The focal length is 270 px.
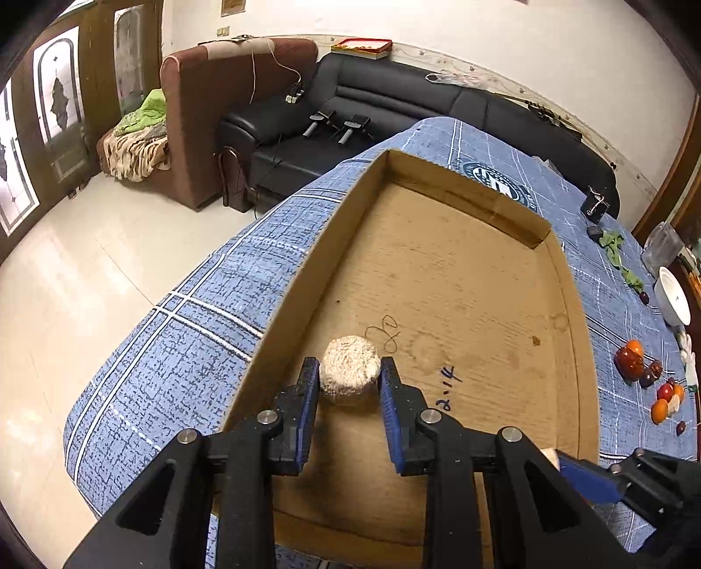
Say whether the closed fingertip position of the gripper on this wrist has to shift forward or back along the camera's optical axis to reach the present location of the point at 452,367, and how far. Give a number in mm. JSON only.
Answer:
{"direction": "forward", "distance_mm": 21}

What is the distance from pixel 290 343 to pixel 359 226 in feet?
0.38

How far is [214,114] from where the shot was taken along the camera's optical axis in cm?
97.2

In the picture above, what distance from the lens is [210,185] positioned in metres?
1.27

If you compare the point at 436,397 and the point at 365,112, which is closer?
the point at 436,397

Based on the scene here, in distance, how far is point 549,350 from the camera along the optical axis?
0.17 metres

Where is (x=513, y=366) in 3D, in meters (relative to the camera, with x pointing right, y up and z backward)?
(0.115, -0.050, -0.158)

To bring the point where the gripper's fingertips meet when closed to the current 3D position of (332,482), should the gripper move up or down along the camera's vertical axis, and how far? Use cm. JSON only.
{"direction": "down", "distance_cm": 5.5}

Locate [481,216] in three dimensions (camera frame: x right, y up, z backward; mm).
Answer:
(142, 84, -257)

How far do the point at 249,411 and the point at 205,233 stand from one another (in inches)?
54.65

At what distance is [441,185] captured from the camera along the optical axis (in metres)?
0.25

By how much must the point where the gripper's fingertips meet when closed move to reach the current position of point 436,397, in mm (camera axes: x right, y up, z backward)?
(49, -23, -8)

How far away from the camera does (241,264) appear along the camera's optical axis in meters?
0.17

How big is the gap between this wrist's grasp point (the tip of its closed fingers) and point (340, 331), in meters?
0.03

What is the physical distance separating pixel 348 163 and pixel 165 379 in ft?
0.93

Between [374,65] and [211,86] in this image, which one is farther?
[374,65]

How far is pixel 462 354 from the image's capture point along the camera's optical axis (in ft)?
0.52

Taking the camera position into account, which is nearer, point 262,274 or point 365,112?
point 262,274

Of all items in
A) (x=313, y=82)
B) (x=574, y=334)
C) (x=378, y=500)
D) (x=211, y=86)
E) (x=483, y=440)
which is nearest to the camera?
(x=483, y=440)

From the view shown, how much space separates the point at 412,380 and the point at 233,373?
98 millimetres

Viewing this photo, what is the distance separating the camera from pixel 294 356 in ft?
0.46

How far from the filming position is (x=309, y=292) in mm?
148

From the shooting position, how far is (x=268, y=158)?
3.291 ft

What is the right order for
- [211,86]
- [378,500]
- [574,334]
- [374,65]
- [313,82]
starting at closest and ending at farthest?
1. [378,500]
2. [574,334]
3. [211,86]
4. [374,65]
5. [313,82]

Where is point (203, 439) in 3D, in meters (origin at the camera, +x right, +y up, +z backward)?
(-0.046, -0.046, -0.067)

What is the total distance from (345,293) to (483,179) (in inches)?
12.69

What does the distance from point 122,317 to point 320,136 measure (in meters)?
1.26
